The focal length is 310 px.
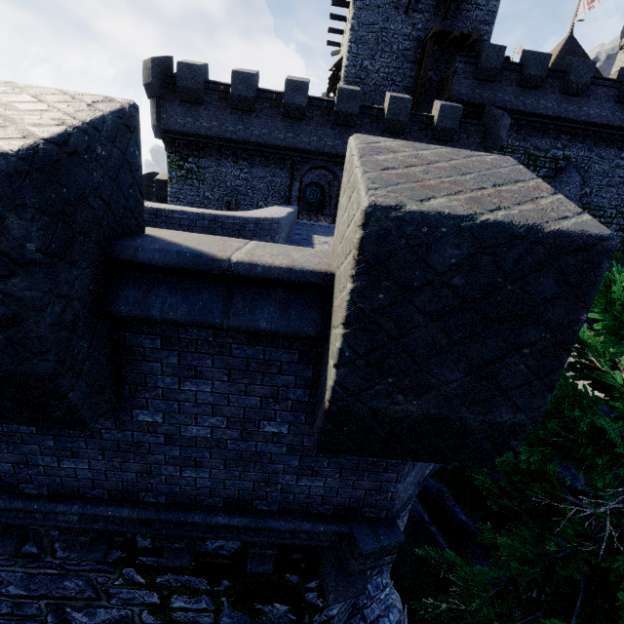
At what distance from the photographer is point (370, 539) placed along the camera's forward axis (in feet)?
9.81

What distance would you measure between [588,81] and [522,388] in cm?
2901

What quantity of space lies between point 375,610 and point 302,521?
412 cm

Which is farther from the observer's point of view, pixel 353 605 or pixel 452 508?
pixel 452 508

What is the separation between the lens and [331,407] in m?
1.92

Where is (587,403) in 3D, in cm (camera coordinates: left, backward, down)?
(-392, -444, 130)

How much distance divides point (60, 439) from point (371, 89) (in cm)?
2694

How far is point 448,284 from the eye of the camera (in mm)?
1651

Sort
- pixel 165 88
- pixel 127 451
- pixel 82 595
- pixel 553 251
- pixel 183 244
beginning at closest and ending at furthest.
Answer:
pixel 553 251
pixel 183 244
pixel 127 451
pixel 82 595
pixel 165 88

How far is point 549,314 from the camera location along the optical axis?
1717 mm

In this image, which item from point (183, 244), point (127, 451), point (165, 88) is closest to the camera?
point (183, 244)

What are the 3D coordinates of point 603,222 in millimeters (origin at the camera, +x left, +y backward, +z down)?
(-22519, -24141, -6903)

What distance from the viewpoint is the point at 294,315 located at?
231 cm

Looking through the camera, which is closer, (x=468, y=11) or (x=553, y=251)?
(x=553, y=251)

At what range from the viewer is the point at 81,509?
294cm

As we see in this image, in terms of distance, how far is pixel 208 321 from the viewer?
225 centimetres

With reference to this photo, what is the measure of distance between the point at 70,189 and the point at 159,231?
1.10 m

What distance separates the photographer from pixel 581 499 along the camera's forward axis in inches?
416

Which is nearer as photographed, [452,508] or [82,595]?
[82,595]

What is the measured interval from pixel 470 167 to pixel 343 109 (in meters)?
19.1

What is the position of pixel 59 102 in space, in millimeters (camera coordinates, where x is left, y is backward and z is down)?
(1680, -2080, -1394)

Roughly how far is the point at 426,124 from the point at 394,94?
259cm

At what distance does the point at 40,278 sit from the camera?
1.65 metres
